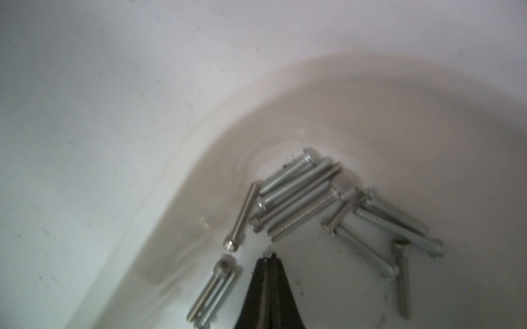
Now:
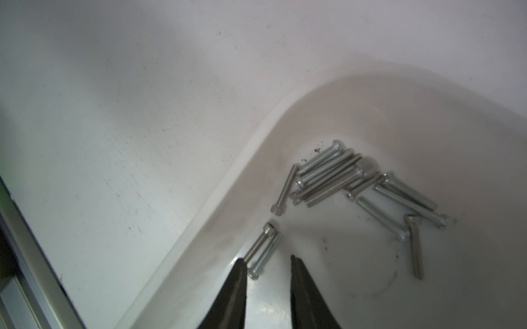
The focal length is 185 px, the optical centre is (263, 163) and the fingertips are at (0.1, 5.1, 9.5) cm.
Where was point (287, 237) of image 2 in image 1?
[246, 274]
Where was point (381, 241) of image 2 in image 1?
[366, 280]
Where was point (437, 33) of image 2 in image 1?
out of view
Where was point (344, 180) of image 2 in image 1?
[317, 204]
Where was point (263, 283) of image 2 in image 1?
out of view
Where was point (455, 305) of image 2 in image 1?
out of view
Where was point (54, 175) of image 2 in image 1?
out of view
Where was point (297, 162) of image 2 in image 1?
[258, 178]
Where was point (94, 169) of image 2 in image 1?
out of view
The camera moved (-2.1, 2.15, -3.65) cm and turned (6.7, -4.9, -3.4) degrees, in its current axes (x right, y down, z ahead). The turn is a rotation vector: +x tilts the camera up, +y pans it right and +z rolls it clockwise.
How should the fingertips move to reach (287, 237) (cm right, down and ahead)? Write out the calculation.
Match in image 1: (246, 274)
Lens distortion: small
With the camera's turn undone = (246, 274) rotated by (-6.7, 4.9, 3.4) degrees = (253, 304)
Parallax in y = 304 - 237 = 67 px
Pixels from centre = 304 - 163 = 141 px
Depth = (focal length * move down - pixels from centre * move ahead) / parallax = (185 * 2.15 - 141 * (-3.65)) / 67 = (397.75 - (-514.65)) / 67 = 912.4 / 67 = 13.6 cm
Right of the camera: about 1.8 cm
Down from the camera: about 5.1 cm
Offset = (right, down, depth) - fingertips = (1.8, 5.1, 13.6) - (0.1, 5.1, 9.5) = (1.7, 0.0, 4.1) cm
Between the fingers? no
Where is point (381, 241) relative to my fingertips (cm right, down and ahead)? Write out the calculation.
Match in image 1: (366, 280)
Lens distortion: small
With the camera's turn undone = (366, 280) rotated by (-6.7, 4.9, 3.4) degrees = (390, 328)
Parallax in y = 328 - 241 = 87 px
Pixels from centre = 328 - 163 = 165 px
Depth = (focal length * move down - pixels from centre * move ahead) / parallax = (185 * 2.15 - 165 * (-3.65)) / 87 = (397.75 - (-602.25)) / 87 = 1000 / 87 = 11.5 cm
Right of the camera: about 7.3 cm
Down from the camera: about 4.5 cm
Offset = (right, down, depth) - fingertips = (7.3, 4.5, 11.5) - (0.1, 5.1, 9.5) = (7.2, -0.6, 2.0) cm
Between the fingers? no
